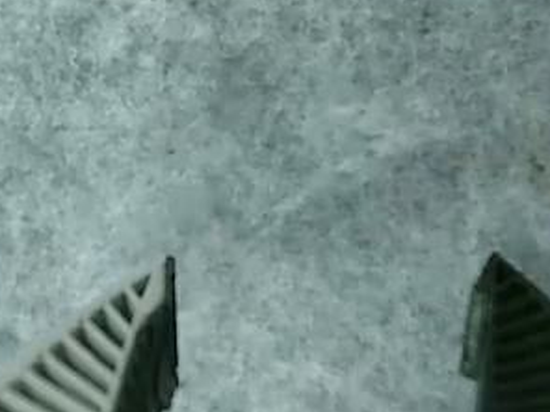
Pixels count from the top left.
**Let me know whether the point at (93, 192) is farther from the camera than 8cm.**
Yes

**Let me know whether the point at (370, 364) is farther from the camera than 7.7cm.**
Yes

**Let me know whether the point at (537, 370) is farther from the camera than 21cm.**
No

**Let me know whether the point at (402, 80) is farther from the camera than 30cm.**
No

